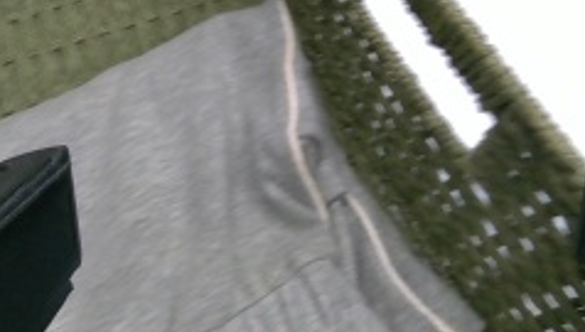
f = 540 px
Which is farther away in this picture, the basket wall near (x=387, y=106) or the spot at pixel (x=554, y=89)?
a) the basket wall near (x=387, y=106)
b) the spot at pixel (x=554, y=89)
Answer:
b)
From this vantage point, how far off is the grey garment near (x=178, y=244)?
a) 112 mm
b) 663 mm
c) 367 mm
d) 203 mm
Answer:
d)
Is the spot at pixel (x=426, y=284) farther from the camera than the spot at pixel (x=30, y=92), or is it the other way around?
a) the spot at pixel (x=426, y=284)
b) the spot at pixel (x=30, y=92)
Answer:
b)
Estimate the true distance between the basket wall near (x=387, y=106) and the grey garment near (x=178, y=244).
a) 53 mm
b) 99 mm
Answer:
b)
